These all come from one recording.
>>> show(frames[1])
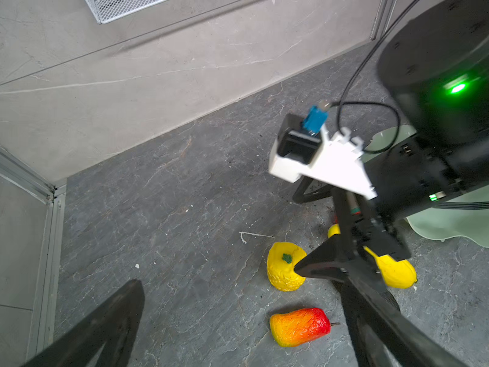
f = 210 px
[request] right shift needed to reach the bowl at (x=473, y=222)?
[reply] yes
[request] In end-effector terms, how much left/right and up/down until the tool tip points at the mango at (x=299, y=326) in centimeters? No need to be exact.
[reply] right by 8cm, down by 21cm
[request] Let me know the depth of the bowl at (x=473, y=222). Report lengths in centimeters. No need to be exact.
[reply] 34cm
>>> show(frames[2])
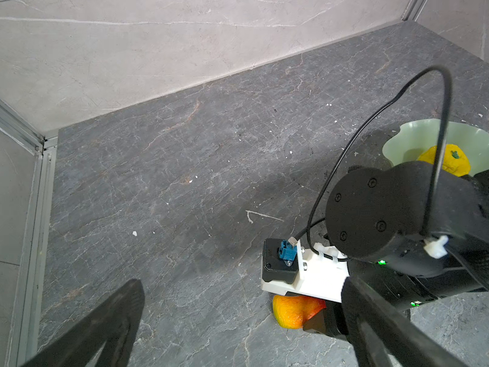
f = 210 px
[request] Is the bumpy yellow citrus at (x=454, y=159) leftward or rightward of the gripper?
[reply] right
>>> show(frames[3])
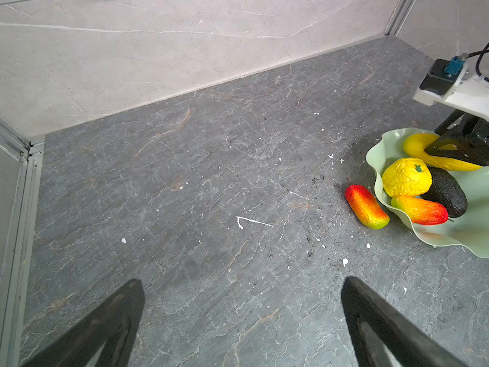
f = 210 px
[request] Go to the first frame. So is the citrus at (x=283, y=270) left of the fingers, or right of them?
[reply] right
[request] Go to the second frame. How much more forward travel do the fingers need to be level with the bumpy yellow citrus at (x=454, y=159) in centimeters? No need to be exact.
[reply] 25cm
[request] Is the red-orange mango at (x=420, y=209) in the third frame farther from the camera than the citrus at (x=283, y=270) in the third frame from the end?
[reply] yes
